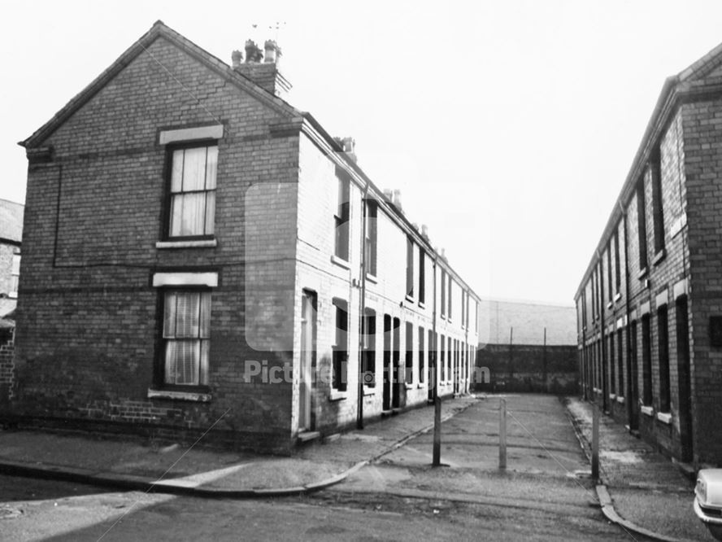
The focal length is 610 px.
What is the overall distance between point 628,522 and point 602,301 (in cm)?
1784

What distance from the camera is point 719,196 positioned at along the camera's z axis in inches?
378

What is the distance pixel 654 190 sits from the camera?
1276 cm

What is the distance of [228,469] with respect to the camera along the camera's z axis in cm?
972

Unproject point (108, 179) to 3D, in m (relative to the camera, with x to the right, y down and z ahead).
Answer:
(-5.41, -1.96, 13.21)

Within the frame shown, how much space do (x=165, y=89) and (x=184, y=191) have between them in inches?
89.9

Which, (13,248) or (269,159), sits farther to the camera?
(13,248)

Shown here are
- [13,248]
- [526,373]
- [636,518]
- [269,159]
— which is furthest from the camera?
[526,373]

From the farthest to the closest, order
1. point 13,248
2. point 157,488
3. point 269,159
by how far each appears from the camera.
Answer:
point 13,248, point 269,159, point 157,488

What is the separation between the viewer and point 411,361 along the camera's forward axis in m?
22.2

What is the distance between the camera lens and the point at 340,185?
15014 millimetres

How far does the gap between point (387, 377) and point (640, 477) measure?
32.7ft

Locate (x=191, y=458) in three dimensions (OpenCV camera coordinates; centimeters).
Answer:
(-290, 321, 1054)

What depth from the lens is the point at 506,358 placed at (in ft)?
129

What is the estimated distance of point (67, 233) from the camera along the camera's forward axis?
43.9 feet

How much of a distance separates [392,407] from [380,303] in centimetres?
370

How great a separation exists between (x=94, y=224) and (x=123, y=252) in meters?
1.05

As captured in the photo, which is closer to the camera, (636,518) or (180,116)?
(636,518)

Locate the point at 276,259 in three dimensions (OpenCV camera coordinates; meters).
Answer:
(-1.62, -0.22, 11.70)

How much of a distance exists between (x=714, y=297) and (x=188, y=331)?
30.7ft

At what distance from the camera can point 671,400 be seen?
1129cm

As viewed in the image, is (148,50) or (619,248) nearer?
(148,50)

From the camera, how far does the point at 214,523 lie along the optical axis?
699 centimetres
